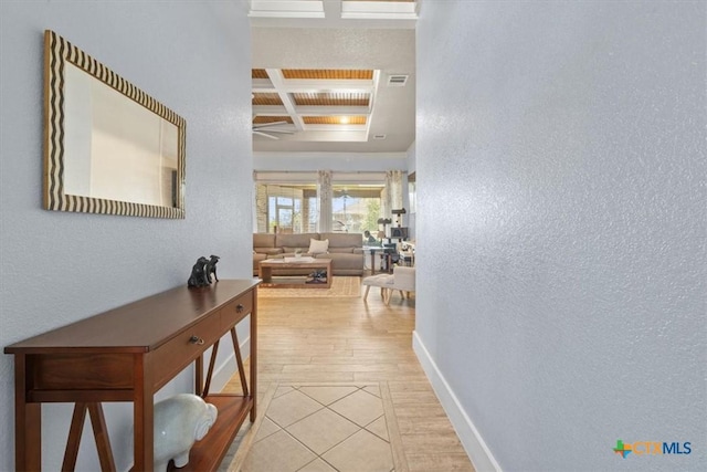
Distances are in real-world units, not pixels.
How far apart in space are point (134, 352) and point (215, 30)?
219cm

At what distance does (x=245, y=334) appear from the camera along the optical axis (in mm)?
2752

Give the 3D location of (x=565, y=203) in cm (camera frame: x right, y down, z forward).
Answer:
(60, -9, 94)

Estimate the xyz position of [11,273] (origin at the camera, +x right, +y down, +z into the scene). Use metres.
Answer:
(-0.93, 0.10, 0.89)

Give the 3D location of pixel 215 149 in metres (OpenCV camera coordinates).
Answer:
(-0.94, -0.59, 2.24)

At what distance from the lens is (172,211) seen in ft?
5.48

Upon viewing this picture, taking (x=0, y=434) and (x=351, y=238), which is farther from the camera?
(x=351, y=238)

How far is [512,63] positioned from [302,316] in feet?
11.2

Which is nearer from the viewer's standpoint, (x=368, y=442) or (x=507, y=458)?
(x=507, y=458)

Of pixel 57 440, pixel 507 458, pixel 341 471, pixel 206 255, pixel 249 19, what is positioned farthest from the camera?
pixel 249 19

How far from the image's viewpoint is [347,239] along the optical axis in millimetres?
7656

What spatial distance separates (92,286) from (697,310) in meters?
1.66

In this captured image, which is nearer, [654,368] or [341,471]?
[654,368]

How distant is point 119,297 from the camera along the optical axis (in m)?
1.31

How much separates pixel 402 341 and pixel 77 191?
2740 millimetres

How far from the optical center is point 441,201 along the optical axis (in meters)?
2.16

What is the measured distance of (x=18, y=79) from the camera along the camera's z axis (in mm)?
893

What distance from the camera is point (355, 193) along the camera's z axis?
27.5 feet

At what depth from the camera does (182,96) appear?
70.5 inches

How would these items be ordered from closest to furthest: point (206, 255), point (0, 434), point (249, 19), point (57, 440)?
point (0, 434) < point (57, 440) < point (206, 255) < point (249, 19)

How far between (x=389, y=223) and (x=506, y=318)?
662 cm

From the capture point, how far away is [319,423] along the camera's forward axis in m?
1.89

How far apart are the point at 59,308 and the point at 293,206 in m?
7.34
